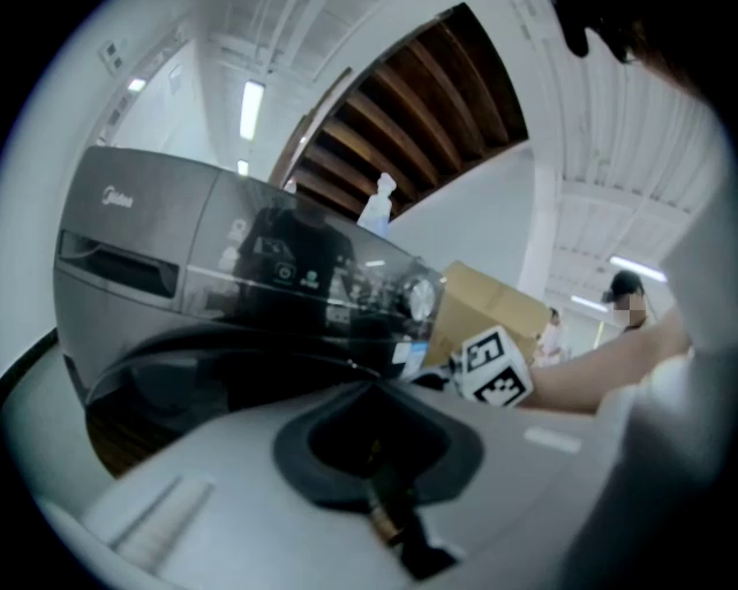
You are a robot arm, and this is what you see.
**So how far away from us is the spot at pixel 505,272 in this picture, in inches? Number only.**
45.3

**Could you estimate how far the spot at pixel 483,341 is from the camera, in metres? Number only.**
0.199

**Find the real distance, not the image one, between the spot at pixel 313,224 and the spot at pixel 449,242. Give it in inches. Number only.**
64.3

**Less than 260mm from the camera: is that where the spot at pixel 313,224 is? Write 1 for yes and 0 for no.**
1

